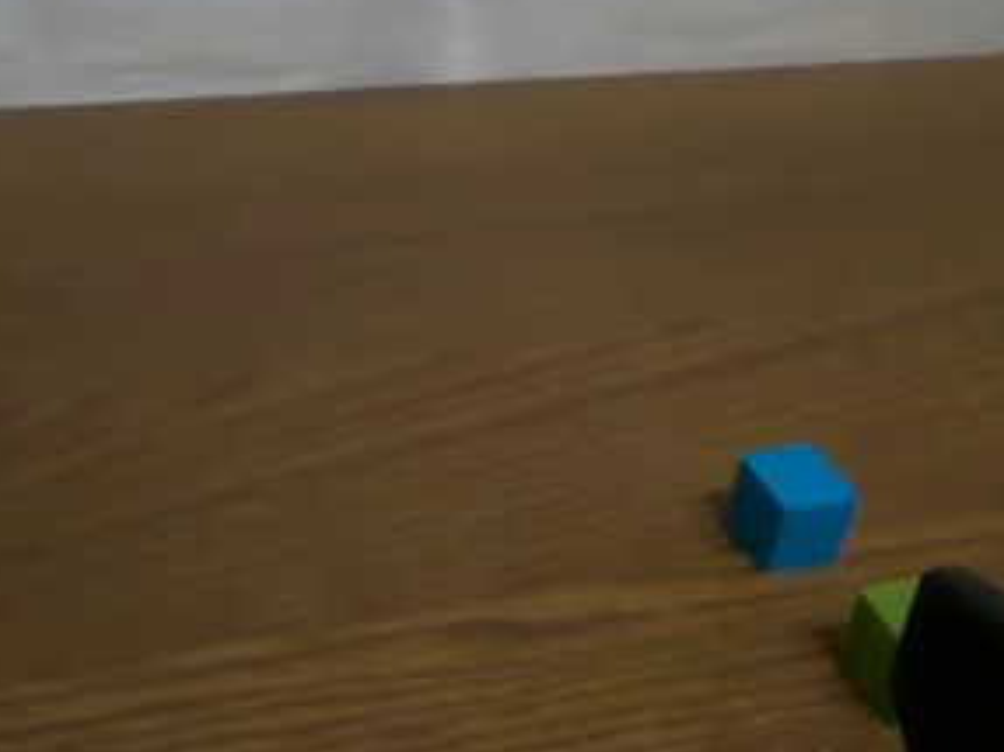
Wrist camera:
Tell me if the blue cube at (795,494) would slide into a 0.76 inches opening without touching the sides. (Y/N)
N
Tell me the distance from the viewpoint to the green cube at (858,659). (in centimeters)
31.5 centimeters
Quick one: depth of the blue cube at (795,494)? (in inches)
13.6 inches
